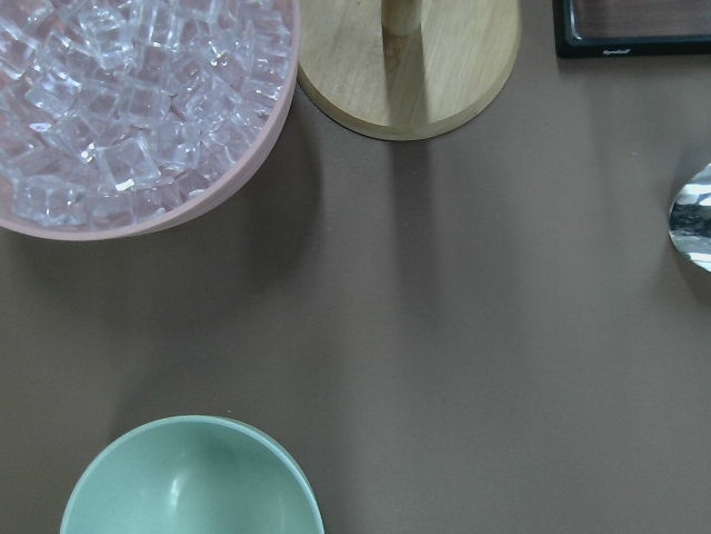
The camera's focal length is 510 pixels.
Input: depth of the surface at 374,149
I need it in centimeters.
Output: 32.6 centimeters
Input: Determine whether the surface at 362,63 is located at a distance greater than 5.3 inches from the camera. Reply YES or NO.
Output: YES
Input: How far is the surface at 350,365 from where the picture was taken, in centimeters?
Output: 31.4 centimeters
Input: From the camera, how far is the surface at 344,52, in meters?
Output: 0.323 meters
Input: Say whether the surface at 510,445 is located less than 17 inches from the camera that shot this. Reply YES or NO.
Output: YES
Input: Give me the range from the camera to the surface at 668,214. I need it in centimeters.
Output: 31.5 centimeters
